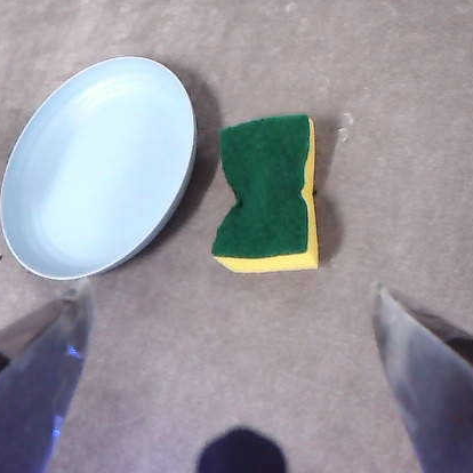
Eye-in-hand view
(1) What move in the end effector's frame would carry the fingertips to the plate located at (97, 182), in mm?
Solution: left by 118 mm, then down by 77 mm, then forward by 307 mm
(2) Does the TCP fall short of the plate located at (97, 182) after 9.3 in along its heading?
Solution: yes
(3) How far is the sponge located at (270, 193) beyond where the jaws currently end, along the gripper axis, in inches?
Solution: approx. 7.8 in
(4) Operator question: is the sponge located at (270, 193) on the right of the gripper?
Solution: yes
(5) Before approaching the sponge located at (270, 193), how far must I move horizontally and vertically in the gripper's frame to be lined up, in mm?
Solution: right by 24 mm, then down by 46 mm
